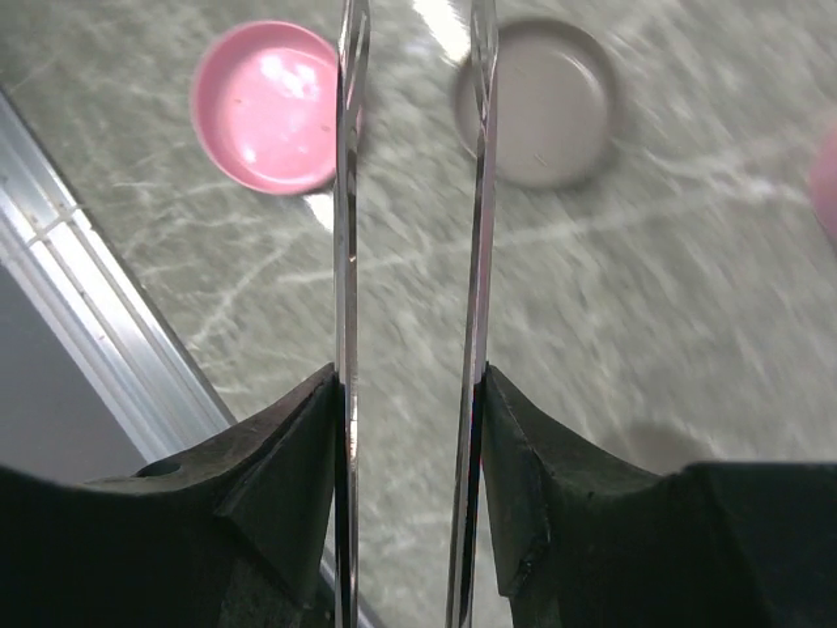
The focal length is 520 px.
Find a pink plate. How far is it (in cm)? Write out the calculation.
Pixel: (266, 81)
Edge pixels: (191, 106), (335, 108)
Size in pixels = √((335 - 191)² + (108 - 106)²) = 144 px
True size ≈ 9.7 cm
Distance from the camera = focal length × true size / size in pixels = 520 × 9.7 / 144 = 35.0 cm
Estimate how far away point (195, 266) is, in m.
0.413
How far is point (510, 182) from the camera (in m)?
0.369
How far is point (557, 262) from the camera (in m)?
0.375
